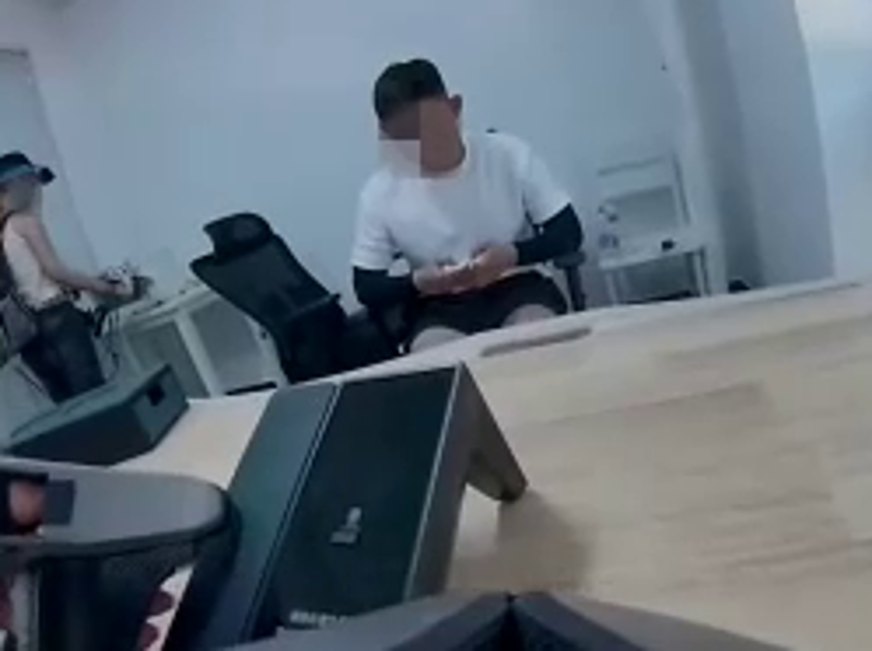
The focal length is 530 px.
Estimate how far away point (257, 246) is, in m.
2.071
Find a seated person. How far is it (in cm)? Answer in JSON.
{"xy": [450, 243], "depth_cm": 134.1}
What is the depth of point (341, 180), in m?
2.349
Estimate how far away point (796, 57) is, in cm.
110.2
